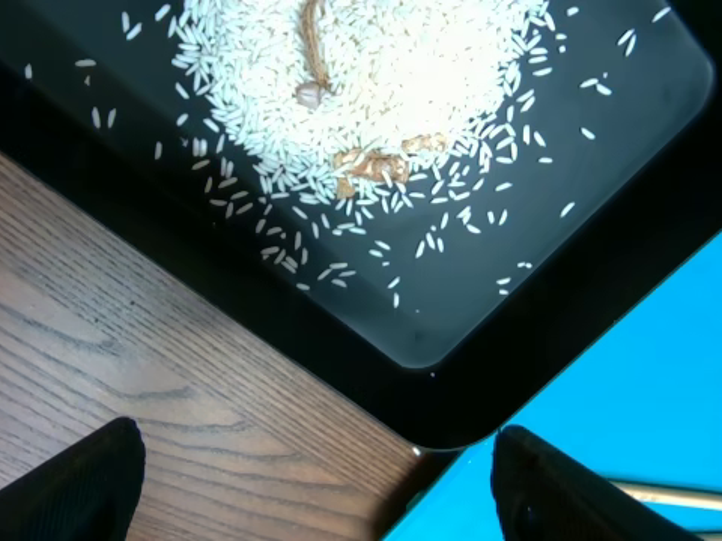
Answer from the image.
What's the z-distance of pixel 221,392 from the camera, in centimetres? 21.4
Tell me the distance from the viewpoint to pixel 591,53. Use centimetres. 18.1
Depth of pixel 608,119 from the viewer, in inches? 7.5
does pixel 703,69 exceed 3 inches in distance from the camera yes
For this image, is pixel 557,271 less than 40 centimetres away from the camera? yes
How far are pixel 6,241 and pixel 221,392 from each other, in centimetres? 10.6
